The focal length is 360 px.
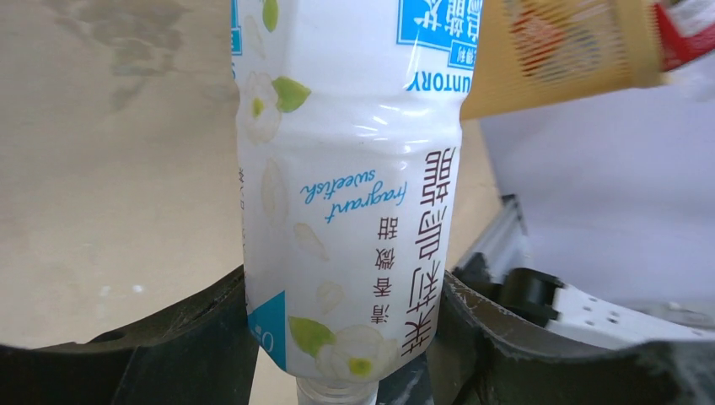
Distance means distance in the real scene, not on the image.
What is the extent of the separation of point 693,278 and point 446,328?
32.72 inches

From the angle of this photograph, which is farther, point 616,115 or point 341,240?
point 616,115

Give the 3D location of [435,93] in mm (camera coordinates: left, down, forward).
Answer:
(-16, -24, 78)

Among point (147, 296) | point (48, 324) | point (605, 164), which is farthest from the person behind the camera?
point (605, 164)

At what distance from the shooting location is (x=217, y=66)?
34.3 cm

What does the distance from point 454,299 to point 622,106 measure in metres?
0.675

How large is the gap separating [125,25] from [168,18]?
0.037 metres

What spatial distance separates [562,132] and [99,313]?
730 mm

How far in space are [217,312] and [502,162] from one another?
2.494 ft

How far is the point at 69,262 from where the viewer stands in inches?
10.02

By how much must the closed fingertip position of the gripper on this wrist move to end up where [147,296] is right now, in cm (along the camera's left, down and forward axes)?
(16.4, 4.8, 13.9)

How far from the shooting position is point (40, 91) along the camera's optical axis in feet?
0.825

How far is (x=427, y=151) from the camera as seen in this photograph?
0.264 feet

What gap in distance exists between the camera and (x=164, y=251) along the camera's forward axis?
11.76 inches

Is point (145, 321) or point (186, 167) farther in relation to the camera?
point (186, 167)

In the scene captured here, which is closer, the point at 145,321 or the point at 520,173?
the point at 145,321

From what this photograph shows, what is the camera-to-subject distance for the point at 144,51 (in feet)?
0.982

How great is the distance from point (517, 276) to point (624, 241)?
1.174 ft

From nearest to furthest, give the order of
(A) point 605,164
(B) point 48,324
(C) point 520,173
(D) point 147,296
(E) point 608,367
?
1. (E) point 608,367
2. (B) point 48,324
3. (D) point 147,296
4. (A) point 605,164
5. (C) point 520,173

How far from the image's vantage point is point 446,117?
0.270 ft

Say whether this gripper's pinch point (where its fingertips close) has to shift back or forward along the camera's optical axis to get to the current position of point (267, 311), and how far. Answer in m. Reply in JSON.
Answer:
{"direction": "back", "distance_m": 0.053}

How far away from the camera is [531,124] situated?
69.5 cm

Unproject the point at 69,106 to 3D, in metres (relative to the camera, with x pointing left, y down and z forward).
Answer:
(0.213, -0.072, 0.261)

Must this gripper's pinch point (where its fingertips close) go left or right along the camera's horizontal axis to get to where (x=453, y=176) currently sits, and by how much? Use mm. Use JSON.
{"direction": "right", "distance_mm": 30}

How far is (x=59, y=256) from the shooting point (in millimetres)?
251

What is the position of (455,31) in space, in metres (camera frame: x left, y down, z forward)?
(-0.020, -0.037, 0.077)

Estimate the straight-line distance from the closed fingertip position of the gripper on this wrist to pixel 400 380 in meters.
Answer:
0.394
